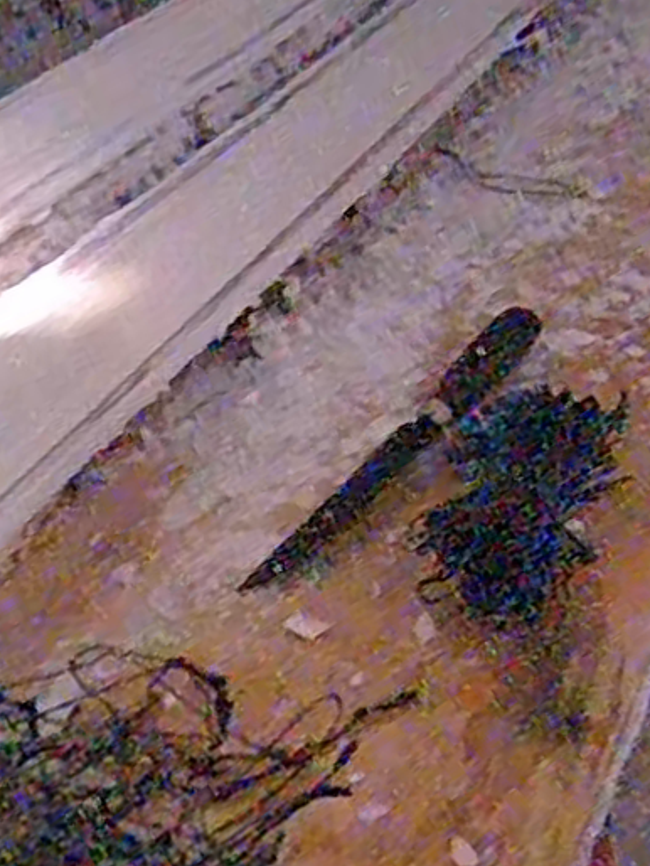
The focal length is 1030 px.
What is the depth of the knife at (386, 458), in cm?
59.1
